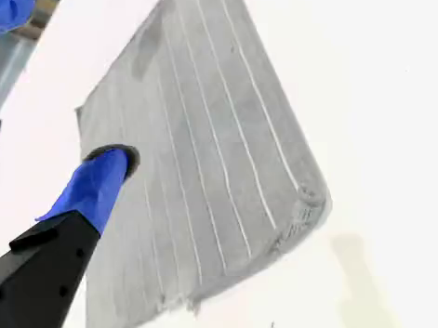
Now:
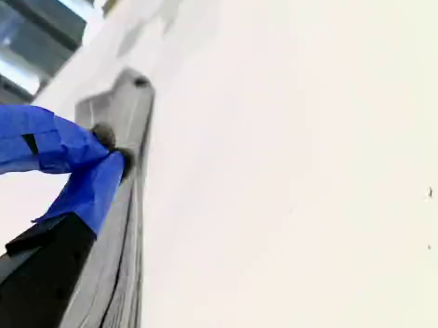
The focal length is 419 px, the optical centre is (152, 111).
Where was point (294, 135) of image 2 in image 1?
[391, 18]
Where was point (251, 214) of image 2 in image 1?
[357, 102]
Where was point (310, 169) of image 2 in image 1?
[416, 50]
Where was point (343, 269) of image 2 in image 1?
out of view
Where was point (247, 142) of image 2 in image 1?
[338, 33]
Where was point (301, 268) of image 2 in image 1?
[422, 144]
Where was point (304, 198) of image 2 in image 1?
[414, 79]
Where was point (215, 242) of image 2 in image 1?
[321, 133]
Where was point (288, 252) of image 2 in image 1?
[405, 131]
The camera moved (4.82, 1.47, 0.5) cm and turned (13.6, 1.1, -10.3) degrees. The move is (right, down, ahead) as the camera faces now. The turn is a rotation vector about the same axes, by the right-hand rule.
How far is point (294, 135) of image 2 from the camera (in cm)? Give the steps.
In image 1: (391, 18)
Lens distortion: small
Corrected for the turn = (391, 18) rotated by (-13.6, -1.1, 10.3) degrees = (381, 161)
Parallax in x = 381 - 294 = 87 px
Pixels from centre = 381 - 152 = 229 px
Depth = (focal length × move right - pixels from centre × move ahead) / parallax = (419 × 4.82 - 229 × 0.5) / 87 = (2019.58 - 114.5) / 87 = 1905.08 / 87 = 21.9 cm
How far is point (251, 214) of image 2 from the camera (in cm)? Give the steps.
In image 1: (357, 102)
Lens distortion: small
Corrected for the turn = (357, 102) rotated by (-13.6, -1.1, 10.3) degrees = (343, 240)
Parallax in x = 343 - 251 = 92 px
Pixels from centre = 343 - 152 = 191 px
Depth = (focal length × move right - pixels from centre × move ahead) / parallax = (419 × 4.82 - 191 × 0.5) / 92 = (2019.58 - 95.5) / 92 = 1924.08 / 92 = 20.9 cm
